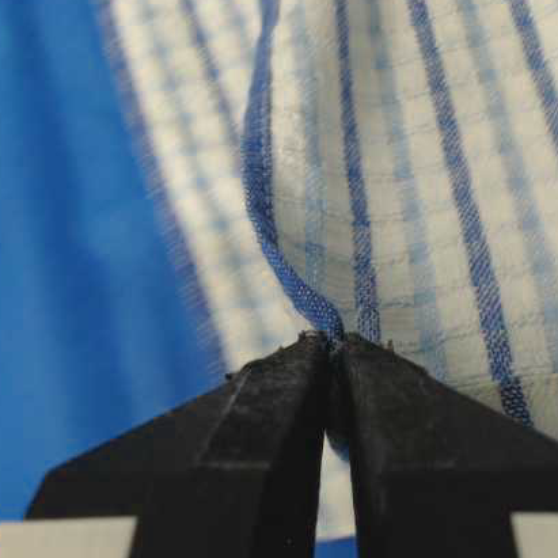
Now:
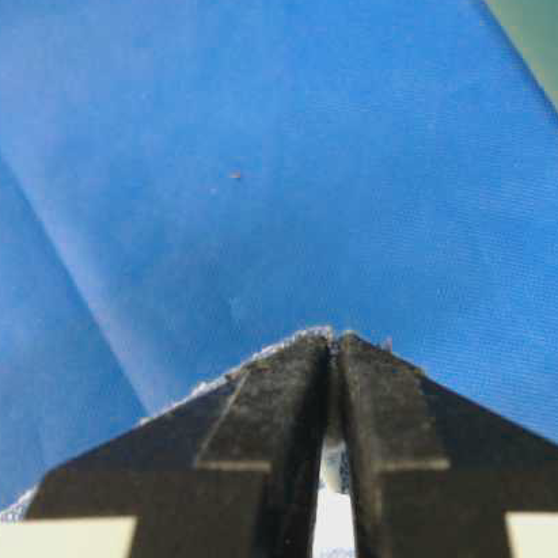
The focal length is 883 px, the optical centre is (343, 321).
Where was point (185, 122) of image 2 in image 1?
out of view
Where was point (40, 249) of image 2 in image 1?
out of view
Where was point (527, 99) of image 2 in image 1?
out of view
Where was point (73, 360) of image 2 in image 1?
out of view
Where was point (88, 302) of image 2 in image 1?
out of view
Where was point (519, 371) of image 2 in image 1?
out of view
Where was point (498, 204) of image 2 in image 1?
out of view
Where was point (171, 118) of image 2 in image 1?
out of view
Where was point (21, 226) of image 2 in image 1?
out of view
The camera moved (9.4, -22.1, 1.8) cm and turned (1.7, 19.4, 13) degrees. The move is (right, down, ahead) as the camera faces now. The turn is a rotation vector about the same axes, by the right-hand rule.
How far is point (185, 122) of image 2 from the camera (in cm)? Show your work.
In image 1: out of view, so can't triangulate
Estimated depth ~ 29.7 cm
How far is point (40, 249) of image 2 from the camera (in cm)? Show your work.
In image 1: out of view, so can't triangulate
Estimated depth ~ 28.4 cm
